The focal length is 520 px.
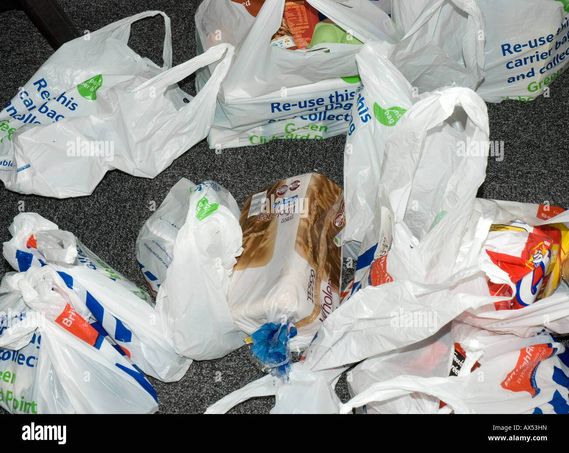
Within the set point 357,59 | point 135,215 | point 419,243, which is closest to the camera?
point 419,243

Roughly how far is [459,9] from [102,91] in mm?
793

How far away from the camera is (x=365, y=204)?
104 centimetres

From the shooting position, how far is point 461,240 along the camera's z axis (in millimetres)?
837

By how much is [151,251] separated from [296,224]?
305 mm

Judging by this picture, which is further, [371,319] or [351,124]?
[351,124]

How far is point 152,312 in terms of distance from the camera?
3.18ft

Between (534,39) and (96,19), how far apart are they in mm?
1171

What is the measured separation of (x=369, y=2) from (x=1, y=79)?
39.5 inches

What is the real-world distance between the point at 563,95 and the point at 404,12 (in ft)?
1.78

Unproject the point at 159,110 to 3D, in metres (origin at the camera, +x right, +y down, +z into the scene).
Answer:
(-0.27, -0.25, 1.12)

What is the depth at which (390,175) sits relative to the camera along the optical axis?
0.90 m

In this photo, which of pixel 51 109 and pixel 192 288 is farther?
pixel 51 109

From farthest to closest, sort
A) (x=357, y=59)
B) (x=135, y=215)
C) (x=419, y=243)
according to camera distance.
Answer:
(x=135, y=215) > (x=357, y=59) > (x=419, y=243)

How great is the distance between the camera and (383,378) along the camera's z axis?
913mm

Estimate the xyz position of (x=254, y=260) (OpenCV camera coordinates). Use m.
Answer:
(-0.06, 0.07, 1.01)

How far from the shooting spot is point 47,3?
52.5 inches

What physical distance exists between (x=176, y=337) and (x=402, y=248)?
1.46 feet

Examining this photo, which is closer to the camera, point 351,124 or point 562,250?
point 562,250

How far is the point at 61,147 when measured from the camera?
1.11 metres

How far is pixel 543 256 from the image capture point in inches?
33.0

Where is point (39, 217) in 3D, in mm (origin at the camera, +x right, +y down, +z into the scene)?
(-469, -18, 988)

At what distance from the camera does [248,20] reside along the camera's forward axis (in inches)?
44.9
